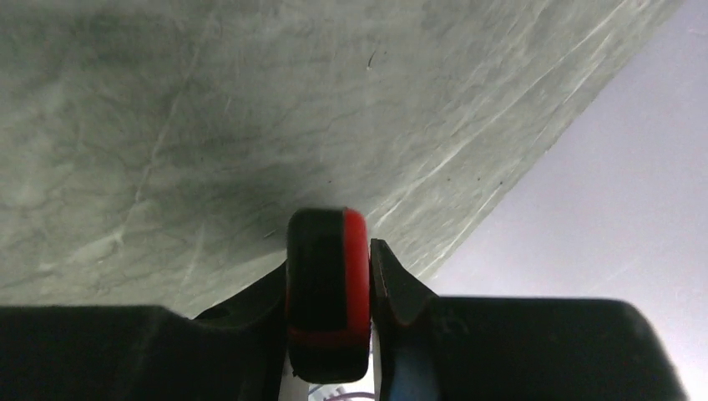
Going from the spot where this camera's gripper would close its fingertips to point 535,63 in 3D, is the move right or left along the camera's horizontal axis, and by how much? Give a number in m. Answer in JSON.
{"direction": "right", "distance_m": 0.081}

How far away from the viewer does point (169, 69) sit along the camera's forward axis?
64 mm

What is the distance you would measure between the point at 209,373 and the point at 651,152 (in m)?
0.352

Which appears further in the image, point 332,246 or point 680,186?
point 680,186

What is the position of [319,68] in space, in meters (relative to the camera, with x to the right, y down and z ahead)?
(-0.010, -0.030, 0.085)

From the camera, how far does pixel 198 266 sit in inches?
4.50

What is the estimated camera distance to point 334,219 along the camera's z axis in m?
0.085

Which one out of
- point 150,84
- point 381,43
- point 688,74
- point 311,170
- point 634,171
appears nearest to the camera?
point 150,84

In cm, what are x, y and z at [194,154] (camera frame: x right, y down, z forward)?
(-3.7, -1.0, 8.1)

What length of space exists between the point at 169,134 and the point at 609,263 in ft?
1.217

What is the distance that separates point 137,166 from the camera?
0.244 ft

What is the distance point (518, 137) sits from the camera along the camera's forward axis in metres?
0.221

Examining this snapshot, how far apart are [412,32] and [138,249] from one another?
91 millimetres

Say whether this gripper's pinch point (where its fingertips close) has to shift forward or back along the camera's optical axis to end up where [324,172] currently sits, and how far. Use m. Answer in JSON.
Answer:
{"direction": "back", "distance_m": 0.031}

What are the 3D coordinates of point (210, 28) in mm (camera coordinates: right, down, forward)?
(-26, -30, 63)

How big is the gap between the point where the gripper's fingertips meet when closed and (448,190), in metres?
0.088

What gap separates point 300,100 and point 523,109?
0.465ft

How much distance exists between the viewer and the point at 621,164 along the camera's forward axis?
0.302m

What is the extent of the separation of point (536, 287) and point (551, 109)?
9.04 inches

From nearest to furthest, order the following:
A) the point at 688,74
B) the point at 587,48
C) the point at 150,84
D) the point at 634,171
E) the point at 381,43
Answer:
1. the point at 150,84
2. the point at 381,43
3. the point at 587,48
4. the point at 688,74
5. the point at 634,171

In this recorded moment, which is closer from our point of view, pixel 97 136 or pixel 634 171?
pixel 97 136

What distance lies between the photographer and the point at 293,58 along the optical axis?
0.257ft

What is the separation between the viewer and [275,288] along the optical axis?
3.54 inches

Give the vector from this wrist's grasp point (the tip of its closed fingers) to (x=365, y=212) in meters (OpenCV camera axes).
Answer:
(0.008, -0.013, 0.013)

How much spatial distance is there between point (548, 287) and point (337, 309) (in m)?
0.358

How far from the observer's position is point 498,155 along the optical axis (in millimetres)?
222

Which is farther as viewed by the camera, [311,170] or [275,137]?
[311,170]
